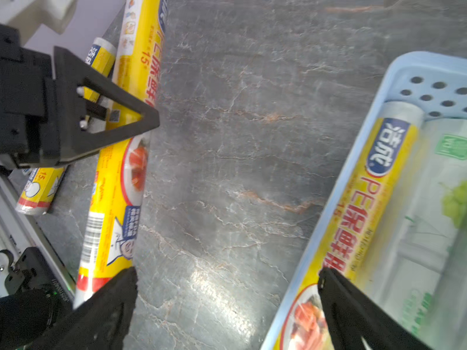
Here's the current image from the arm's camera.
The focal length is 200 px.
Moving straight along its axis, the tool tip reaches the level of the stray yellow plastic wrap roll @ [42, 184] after 20.7cm.
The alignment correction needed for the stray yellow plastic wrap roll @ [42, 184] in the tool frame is 29.4cm left and 6.9cm down.
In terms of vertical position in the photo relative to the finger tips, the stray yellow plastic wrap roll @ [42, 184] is further up.
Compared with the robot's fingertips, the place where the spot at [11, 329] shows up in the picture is lower.
